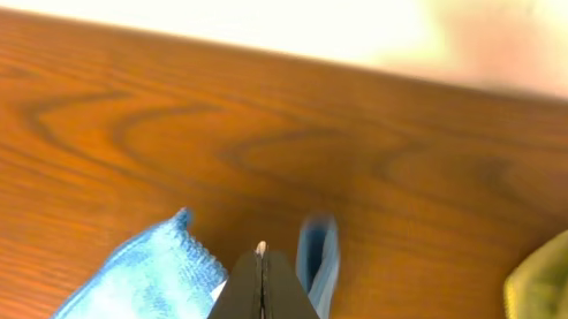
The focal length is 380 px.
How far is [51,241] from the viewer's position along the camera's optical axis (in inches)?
12.00

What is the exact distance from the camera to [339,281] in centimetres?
30.5

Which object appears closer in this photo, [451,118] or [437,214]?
[437,214]

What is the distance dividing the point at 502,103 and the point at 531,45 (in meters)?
0.060

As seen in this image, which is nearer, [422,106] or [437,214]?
[437,214]

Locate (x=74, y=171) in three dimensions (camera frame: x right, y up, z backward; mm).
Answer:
(-188, -10, -322)

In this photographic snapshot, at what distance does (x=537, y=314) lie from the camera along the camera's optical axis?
0.287m

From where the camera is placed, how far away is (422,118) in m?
0.345

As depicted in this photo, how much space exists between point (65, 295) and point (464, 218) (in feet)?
1.093

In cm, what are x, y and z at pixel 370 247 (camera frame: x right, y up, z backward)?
(7.0, -7.1, -31.4)

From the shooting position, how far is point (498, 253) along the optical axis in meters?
0.315

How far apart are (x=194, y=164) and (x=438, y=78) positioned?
240mm

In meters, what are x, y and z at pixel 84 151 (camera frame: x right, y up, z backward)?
(-0.182, 0.007, -0.327)

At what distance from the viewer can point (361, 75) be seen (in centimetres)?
35.7

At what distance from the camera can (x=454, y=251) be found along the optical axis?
31.5 cm

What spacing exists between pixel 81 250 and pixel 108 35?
0.211 m

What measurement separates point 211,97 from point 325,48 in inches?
4.60

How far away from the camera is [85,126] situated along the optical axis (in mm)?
334

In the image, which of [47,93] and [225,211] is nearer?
[225,211]

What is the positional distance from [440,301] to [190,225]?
0.207 meters

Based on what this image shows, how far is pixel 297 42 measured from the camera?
349mm
